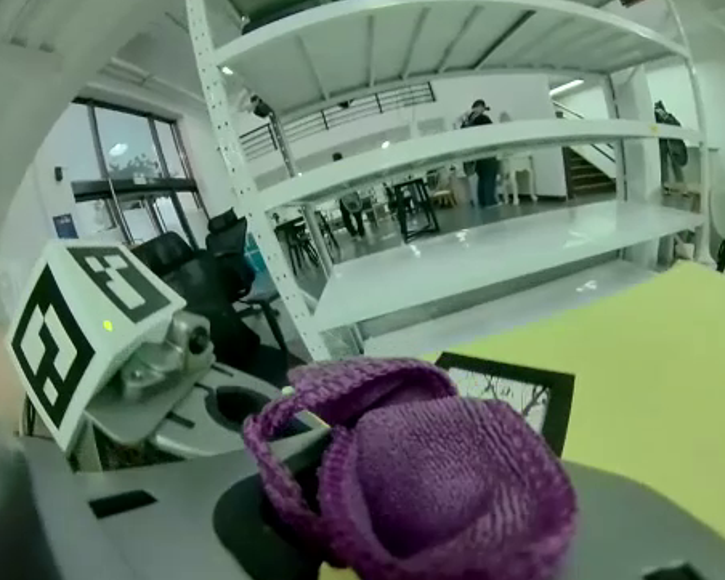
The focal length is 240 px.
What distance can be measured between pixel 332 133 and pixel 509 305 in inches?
238.99

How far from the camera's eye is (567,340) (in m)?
0.185

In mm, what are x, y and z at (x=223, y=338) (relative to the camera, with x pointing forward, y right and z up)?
(1078, -667, -224)

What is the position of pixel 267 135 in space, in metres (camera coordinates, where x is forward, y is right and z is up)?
(5.692, -2.538, 4.043)

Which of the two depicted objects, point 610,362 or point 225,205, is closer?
point 610,362

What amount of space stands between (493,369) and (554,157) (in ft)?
13.026

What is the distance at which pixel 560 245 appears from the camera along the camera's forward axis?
652 millimetres

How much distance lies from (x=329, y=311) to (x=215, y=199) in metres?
6.366

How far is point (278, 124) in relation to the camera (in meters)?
0.986

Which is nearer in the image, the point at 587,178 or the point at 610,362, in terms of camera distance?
the point at 610,362

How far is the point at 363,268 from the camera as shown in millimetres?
1039

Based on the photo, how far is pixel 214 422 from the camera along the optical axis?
10.9cm

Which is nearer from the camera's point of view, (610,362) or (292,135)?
(610,362)

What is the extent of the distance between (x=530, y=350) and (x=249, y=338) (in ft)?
4.069

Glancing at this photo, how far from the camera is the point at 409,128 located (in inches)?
208.38

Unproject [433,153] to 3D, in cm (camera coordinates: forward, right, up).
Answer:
(53.4, 16.6, 33.5)

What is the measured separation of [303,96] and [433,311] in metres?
1.321

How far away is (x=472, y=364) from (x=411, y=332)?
118.8cm

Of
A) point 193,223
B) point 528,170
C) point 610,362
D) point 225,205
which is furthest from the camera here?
point 225,205

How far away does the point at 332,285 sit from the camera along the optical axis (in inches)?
37.13

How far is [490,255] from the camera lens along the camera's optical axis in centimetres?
75.3

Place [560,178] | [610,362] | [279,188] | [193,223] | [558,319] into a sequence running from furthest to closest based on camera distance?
1. [193,223]
2. [560,178]
3. [279,188]
4. [558,319]
5. [610,362]

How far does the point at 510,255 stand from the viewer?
0.699m
